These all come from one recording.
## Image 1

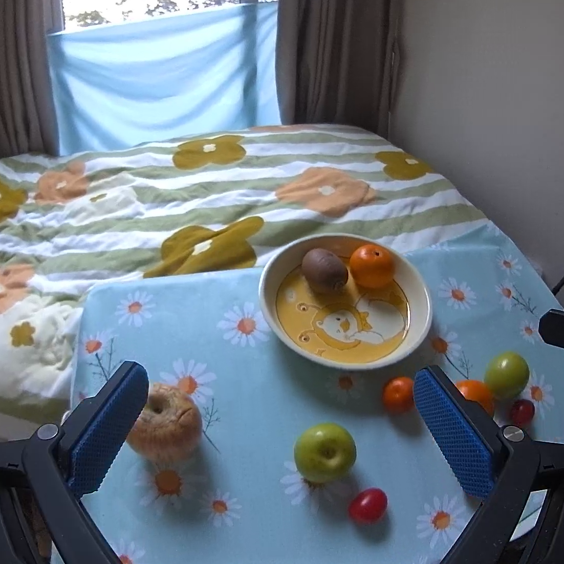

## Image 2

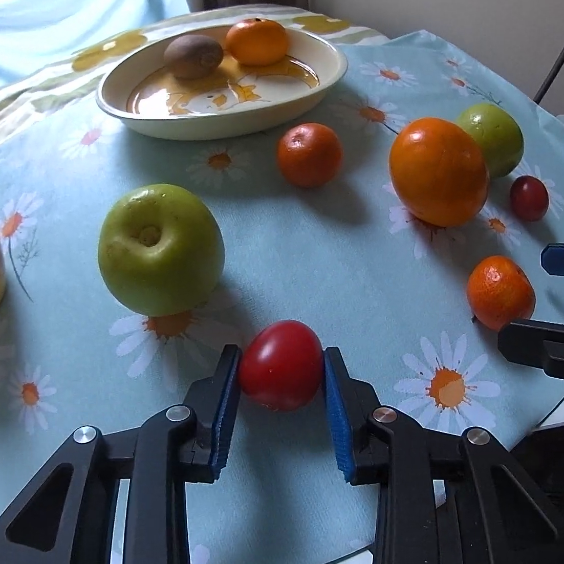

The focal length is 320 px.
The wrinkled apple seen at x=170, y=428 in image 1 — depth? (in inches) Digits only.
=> 8.2
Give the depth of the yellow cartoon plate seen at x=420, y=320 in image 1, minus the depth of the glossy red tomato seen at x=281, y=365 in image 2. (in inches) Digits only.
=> 8.9
